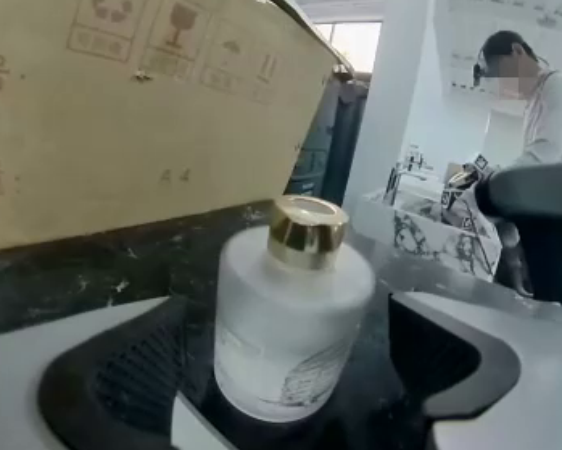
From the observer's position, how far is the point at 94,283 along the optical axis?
163 millimetres

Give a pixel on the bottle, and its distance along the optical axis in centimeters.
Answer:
[285, 321], 8.2 centimeters

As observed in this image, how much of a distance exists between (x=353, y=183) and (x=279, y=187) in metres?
0.972

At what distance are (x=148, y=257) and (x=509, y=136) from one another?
5.967 metres

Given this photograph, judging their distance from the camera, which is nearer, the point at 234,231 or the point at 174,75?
the point at 174,75

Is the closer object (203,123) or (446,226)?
(203,123)

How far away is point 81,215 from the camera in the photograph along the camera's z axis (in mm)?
196

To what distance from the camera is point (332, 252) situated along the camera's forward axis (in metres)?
0.091

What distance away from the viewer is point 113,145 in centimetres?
18.5

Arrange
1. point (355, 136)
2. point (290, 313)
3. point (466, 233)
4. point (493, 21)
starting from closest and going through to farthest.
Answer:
1. point (290, 313)
2. point (466, 233)
3. point (355, 136)
4. point (493, 21)

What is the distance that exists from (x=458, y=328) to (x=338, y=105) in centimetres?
145.2

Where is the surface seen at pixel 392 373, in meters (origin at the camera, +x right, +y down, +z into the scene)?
(0.068, 0.097, 0.138)

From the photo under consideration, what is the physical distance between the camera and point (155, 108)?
0.632 ft

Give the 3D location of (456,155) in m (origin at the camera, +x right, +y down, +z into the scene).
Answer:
(3.630, -1.322, 4.154)

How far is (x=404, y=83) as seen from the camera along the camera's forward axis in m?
0.990

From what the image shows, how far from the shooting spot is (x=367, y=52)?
316.0 cm

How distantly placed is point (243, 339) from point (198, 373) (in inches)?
2.46

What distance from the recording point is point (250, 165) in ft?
1.106
